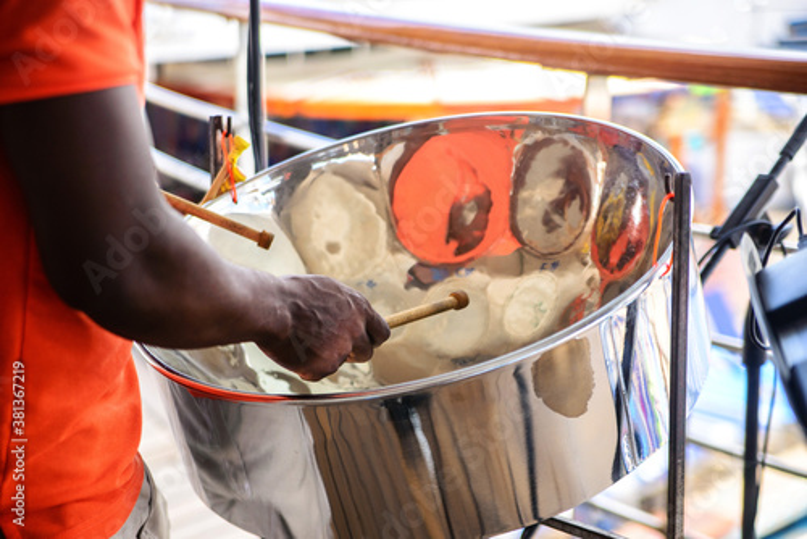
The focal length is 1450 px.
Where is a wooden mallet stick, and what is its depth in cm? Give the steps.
Position in the image: (220, 220)
Endpoints: (163, 194), (271, 241)
Apparent size = √((271 − 163)² + (241 − 194)²) = 118 px
Physical size ≈ 13.0 cm
Depth = focal length × physical size / apparent size = 1450 × 13.0 / 118 = 159.7 cm
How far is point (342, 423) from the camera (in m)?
1.389
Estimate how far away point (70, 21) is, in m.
1.138
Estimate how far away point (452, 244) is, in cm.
189.8
